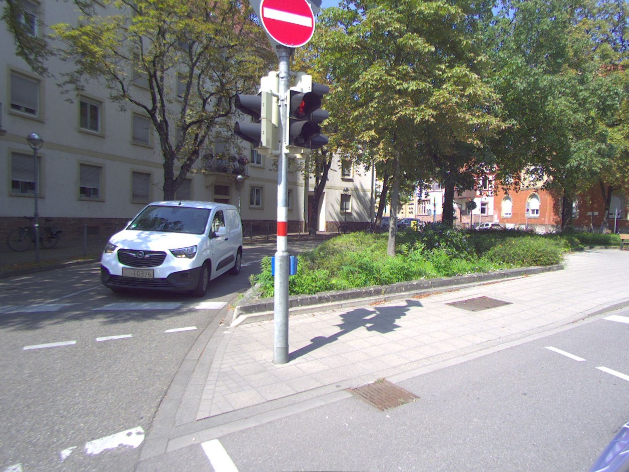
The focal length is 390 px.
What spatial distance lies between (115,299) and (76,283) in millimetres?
2012

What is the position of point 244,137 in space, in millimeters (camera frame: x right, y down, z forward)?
(-722, -985, 4049)

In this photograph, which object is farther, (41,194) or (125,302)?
(41,194)

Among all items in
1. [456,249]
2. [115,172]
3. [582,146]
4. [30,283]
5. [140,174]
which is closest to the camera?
[30,283]

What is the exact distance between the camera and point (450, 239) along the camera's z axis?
11.3m

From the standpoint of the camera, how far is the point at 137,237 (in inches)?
276

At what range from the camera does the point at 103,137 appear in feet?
63.2

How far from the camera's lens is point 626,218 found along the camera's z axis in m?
40.0

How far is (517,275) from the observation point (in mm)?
9658

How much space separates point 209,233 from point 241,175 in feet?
64.1

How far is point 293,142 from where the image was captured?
3.90 m

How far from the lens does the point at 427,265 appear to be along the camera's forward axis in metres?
9.97

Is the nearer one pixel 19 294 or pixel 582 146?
pixel 19 294

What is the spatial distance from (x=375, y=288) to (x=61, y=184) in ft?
52.9

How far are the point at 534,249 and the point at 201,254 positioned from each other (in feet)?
30.2

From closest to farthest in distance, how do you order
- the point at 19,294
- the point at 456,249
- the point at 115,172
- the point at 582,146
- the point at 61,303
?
the point at 61,303
the point at 19,294
the point at 456,249
the point at 582,146
the point at 115,172

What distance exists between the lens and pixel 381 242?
1402 cm

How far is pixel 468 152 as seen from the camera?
18.2 meters

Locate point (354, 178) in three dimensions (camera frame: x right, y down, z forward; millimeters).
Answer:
(3755, -5094, 36009)

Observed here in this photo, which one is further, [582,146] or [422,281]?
[582,146]

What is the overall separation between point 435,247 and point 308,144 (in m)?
8.29

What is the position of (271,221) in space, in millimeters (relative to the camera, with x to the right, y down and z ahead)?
(-3343, -1108, 30292)

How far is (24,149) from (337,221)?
2380 centimetres
